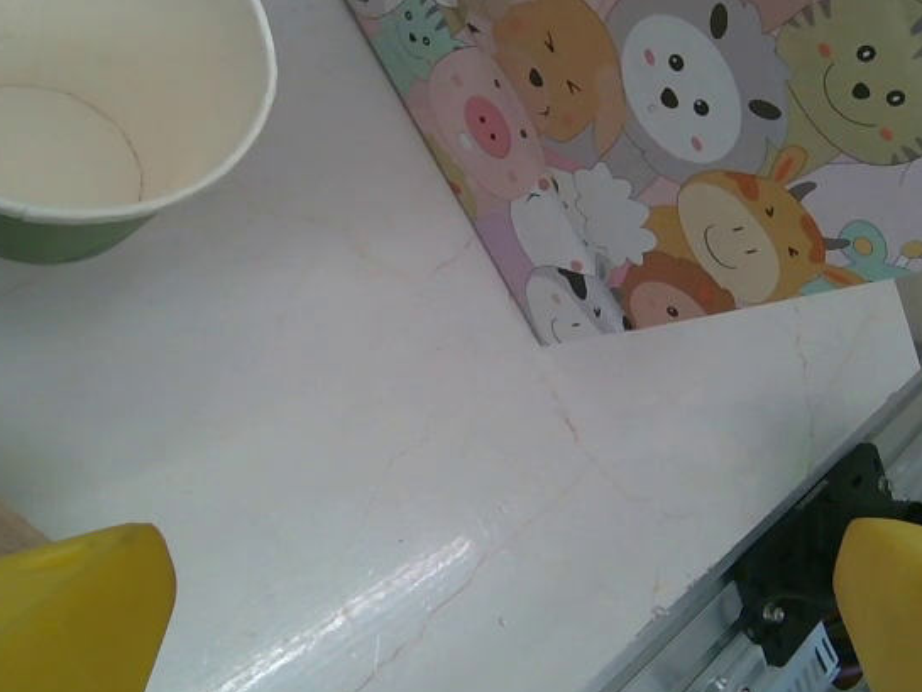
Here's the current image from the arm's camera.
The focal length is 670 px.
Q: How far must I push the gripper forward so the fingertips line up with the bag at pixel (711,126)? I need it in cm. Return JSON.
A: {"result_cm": 16}
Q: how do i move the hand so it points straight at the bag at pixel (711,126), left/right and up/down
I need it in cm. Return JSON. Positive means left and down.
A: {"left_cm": -7, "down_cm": -3}
